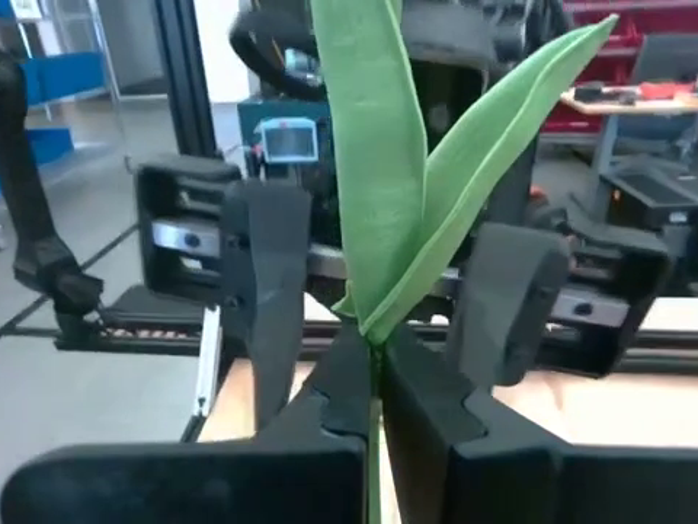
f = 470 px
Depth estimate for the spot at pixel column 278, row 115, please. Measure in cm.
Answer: Around 248 cm.
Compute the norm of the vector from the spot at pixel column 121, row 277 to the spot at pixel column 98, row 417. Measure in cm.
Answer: approx 100 cm
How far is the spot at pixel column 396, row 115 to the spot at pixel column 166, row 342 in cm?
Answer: Just about 65 cm.
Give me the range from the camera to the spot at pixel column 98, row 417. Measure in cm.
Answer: 182 cm, roughly.
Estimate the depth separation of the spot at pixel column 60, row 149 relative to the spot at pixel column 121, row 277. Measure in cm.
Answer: I'd say 146 cm.
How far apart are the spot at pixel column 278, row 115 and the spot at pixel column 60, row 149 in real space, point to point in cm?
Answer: approx 273 cm
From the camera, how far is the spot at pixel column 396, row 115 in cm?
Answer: Approximately 10 cm.
